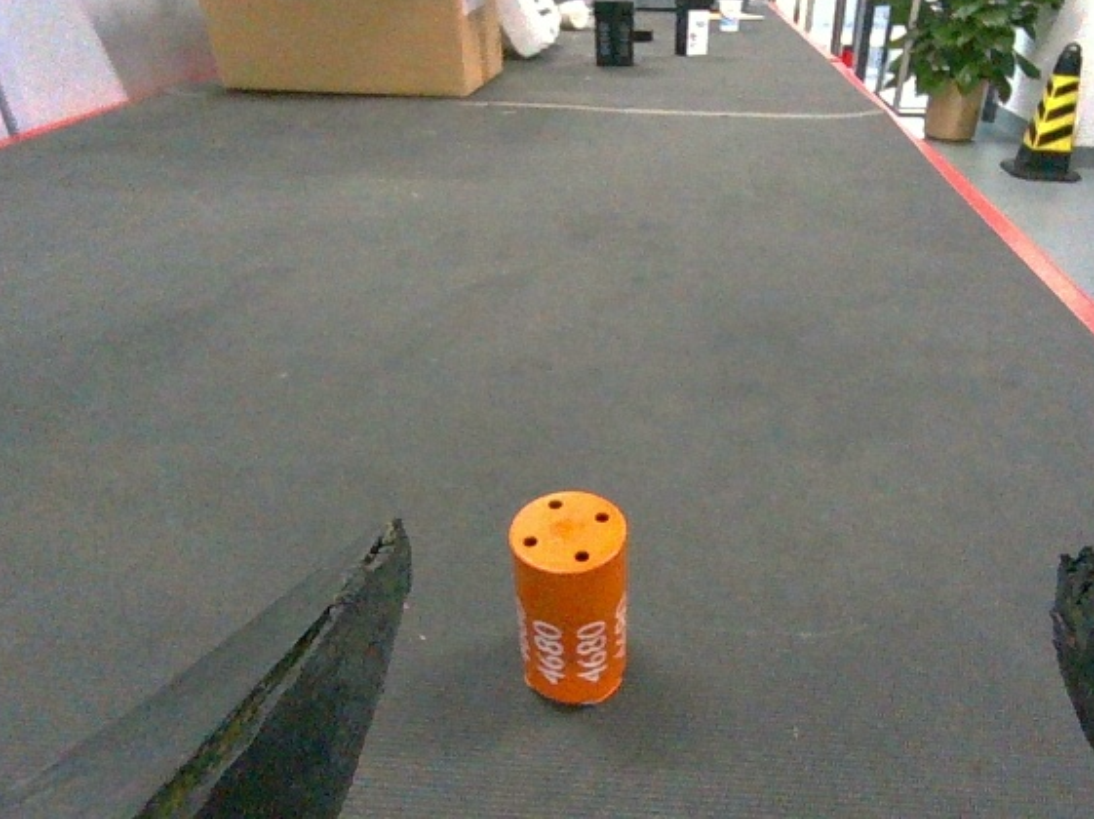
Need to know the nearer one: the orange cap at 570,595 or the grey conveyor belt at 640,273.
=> the orange cap
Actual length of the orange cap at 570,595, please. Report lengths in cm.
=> approximately 8.9 cm
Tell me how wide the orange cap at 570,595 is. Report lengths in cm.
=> approximately 4.3 cm
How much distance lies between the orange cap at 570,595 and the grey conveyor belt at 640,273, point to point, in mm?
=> approximately 479 mm
